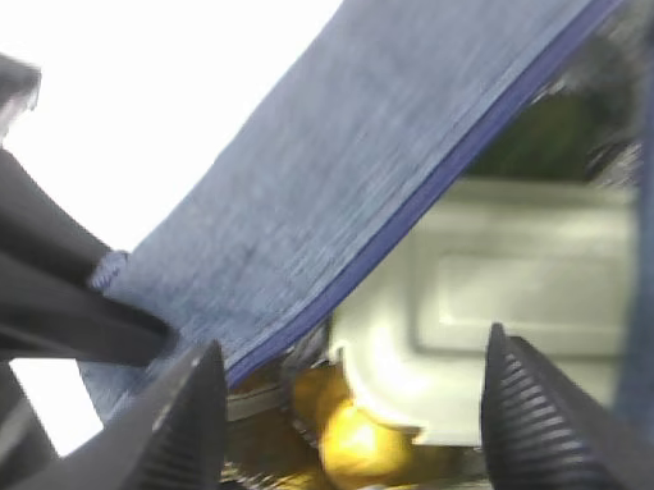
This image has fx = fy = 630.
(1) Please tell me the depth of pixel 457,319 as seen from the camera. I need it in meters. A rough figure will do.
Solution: About 0.22 meters.
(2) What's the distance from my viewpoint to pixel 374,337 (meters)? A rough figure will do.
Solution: About 0.21 meters.
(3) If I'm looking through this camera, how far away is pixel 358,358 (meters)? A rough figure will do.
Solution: About 0.21 meters.
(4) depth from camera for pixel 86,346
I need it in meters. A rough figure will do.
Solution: About 0.17 meters.
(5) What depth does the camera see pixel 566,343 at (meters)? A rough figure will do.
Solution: About 0.21 meters.
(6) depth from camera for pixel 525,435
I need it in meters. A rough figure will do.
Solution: About 0.10 meters.
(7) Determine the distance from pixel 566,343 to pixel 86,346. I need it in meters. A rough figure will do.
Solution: About 0.15 meters.
